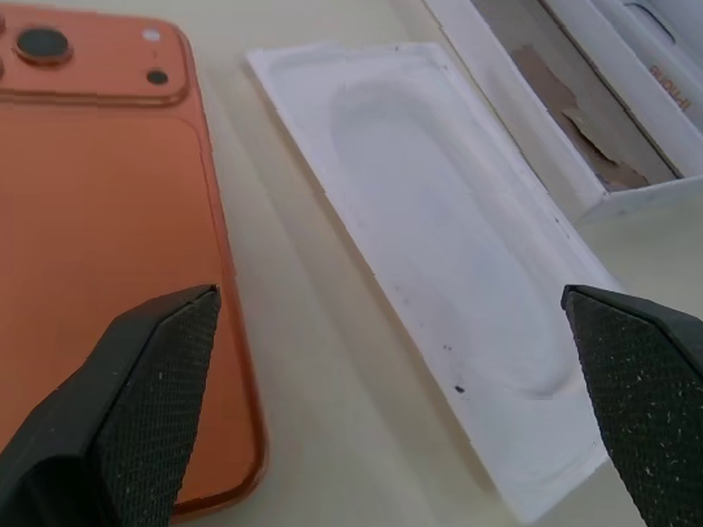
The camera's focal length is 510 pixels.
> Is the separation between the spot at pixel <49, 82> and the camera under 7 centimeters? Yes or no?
no
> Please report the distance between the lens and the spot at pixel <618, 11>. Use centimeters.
approximately 30.0 centimeters
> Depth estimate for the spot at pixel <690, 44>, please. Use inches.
approximately 12.9 inches
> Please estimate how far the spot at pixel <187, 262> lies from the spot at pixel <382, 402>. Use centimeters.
approximately 6.6 centimeters
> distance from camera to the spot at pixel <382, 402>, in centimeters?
approximately 14.1 centimeters
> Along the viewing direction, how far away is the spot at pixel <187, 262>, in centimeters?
approximately 13.8 centimeters
